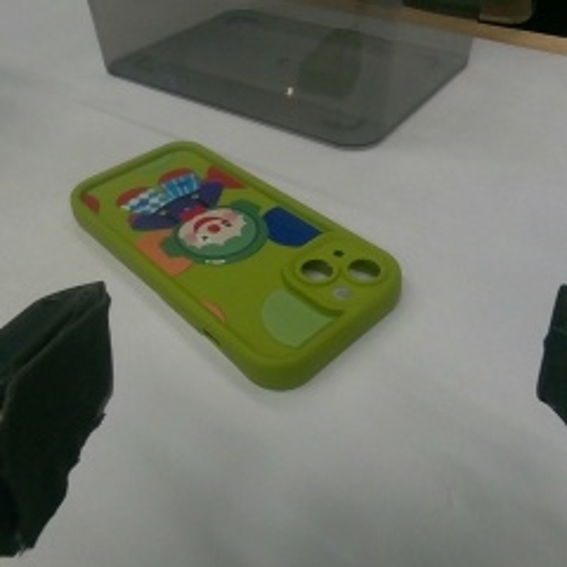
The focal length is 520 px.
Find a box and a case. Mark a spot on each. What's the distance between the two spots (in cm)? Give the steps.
Box: pixel (320, 67), depth ≈ 26.3 cm
Case: pixel (272, 277), depth ≈ 20.0 cm
Offset in the image plane ≈ 11.1 cm
Depth offset = 26.3 − 20.0 = 6.3 cm
Distance = √(offset in the image plane² + depth offset²) = √(11.1² + 6.3²) = 12.8 cm
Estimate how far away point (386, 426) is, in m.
0.164
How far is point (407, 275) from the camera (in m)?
0.213
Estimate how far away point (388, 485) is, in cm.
15.0
